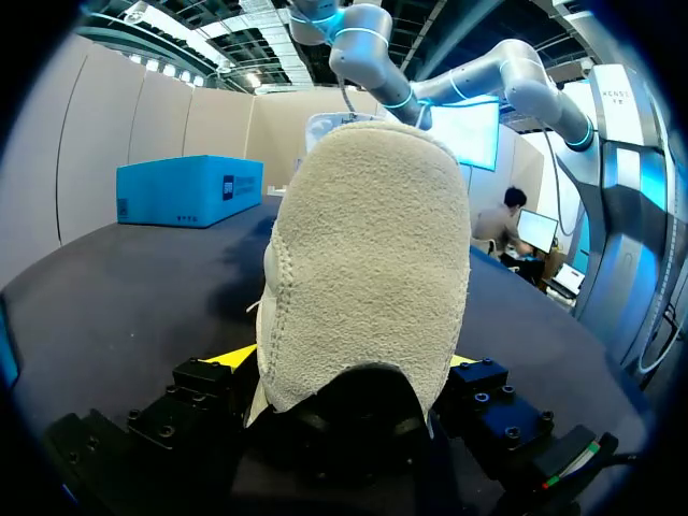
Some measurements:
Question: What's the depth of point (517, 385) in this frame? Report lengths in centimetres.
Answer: 11.6 centimetres

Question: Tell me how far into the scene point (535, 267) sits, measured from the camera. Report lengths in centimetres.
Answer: 165.2 centimetres

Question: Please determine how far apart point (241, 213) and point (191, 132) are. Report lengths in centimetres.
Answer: 225.0 centimetres

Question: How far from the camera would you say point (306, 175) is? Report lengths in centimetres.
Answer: 7.3 centimetres

